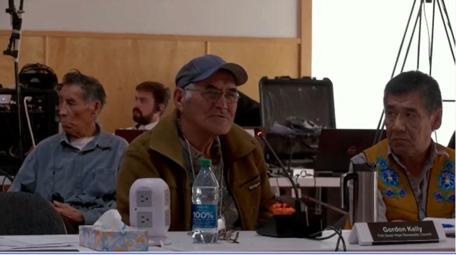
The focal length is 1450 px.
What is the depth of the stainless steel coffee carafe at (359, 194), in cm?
411.2
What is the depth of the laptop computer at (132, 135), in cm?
746.3
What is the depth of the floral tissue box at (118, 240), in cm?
319.4
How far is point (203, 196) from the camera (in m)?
3.60
